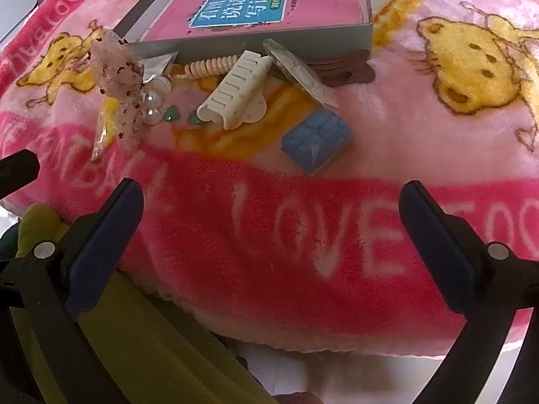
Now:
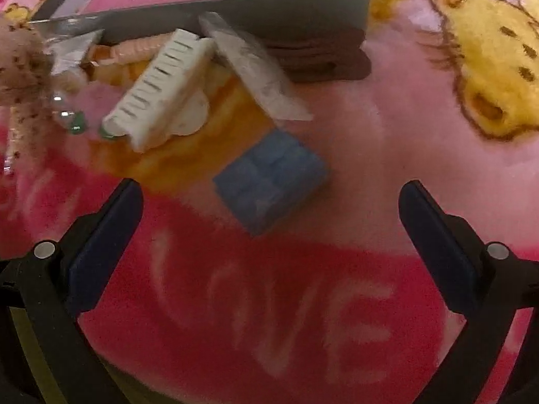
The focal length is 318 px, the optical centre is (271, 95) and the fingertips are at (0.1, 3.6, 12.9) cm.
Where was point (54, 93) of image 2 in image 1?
[148, 93]
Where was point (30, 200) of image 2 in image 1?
[125, 173]
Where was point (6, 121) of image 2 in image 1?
[89, 120]
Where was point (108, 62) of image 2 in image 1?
[182, 76]
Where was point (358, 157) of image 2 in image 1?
[368, 128]
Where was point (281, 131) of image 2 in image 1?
[323, 108]
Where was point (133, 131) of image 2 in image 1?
[224, 114]
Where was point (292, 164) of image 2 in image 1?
[330, 126]
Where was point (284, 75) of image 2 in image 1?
[319, 79]
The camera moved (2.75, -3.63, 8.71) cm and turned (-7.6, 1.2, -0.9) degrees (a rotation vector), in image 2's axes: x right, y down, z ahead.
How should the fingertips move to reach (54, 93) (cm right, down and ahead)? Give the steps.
Same point in image 1: (148, 93)
Lens distortion: too large to triangulate
Depth: about 17.2 cm
Right of the camera: about -14.1 cm
Down from the camera: about -0.1 cm
From the fingertips = (right, down, depth) - fingertips = (-14.1, -0.1, 17.2) - (0.1, 3.6, 12.9) = (-14.2, -3.7, 4.3) cm
Between the fingers? no
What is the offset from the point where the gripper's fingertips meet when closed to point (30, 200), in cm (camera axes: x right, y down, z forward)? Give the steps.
Same point in image 1: (125, 173)
Lens distortion: too large to triangulate
Depth: about 15.5 cm
Right of the camera: about -15.8 cm
Down from the camera: about 6.9 cm
From the fingertips = (right, down, depth) - fingertips = (-15.8, 6.9, 15.5) - (0.1, 3.6, 12.9) = (-15.9, 3.3, 2.6) cm
Between the fingers? no
